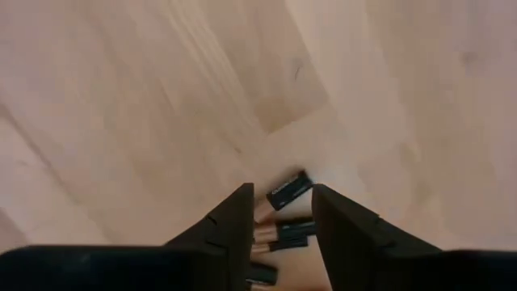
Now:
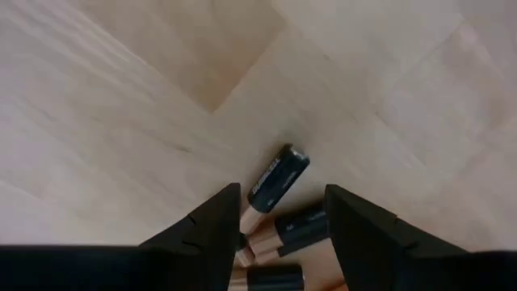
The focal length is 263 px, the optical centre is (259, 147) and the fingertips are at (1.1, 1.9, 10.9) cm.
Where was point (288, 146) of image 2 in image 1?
[304, 170]
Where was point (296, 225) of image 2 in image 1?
[290, 227]
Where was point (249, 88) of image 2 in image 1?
[294, 128]
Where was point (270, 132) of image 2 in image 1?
[296, 158]
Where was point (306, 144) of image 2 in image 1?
[314, 173]
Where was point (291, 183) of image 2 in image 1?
[299, 194]
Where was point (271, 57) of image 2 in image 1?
[314, 117]
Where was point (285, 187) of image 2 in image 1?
[294, 196]
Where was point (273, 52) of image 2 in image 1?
[316, 114]
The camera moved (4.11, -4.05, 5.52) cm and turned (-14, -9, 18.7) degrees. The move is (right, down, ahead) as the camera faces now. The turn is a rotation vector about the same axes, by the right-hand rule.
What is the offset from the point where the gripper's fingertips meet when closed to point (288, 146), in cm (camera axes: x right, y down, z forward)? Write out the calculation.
Match in image 1: (304, 170)
Lens distortion: small
With the camera's turn undone = (304, 170) rotated by (14, 9, -18.7) degrees = (343, 82)
Shift in y = 82 - 146 = -64 px
Pixels from centre = 82 - 147 = -65 px
Depth = (focal length × move down - pixels from centre × move ahead) / shift = (263 × (-4.05) - (-65) × 5.52) / (-64) = (-1065.15 - (-358.8)) / (-64) = -706.35 / (-64) = 11.0 cm
Right of the camera = (x - centre x) × depth / focal length = (288 - 259) × 11.0 / 263 = 1.2 cm
Down from the camera = (y - centre y) × depth / focal length = (146 - 147) × 11.0 / 263 = 0.0 cm
Offset = (right, down, depth) - fingertips = (1.2, 0.0, 11.0) - (1.1, 1.9, 10.9) = (0.1, -1.9, 0.1) cm
Is that point where the fingertips would close? maybe
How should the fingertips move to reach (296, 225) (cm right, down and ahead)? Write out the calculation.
Match in image 1: (290, 227)
Lens distortion: small
With the camera's turn undone = (290, 227) rotated by (14, 9, -18.7) degrees = (344, 142)
Shift in y = 142 - 225 = -83 px
Pixels from centre = 142 - 147 = -5 px
Depth = (focal length × move down - pixels from centre × move ahead) / shift = (263 × (-4.05) - (-5) × 5.52) / (-83) = (-1065.15 - (-27.6)) / (-83) = -1037.55 / (-83) = 12.5 cm
Right of the camera = (x - centre x) × depth / focal length = (296 - 259) × 12.5 / 263 = 1.8 cm
Down from the camera = (y - centre y) × depth / focal length = (225 - 147) × 12.5 / 263 = 3.7 cm
Offset = (right, down, depth) - fingertips = (1.8, 3.7, 12.5) - (1.1, 1.9, 10.9) = (0.7, 1.8, 1.6) cm
Is that point where the fingertips would close? no
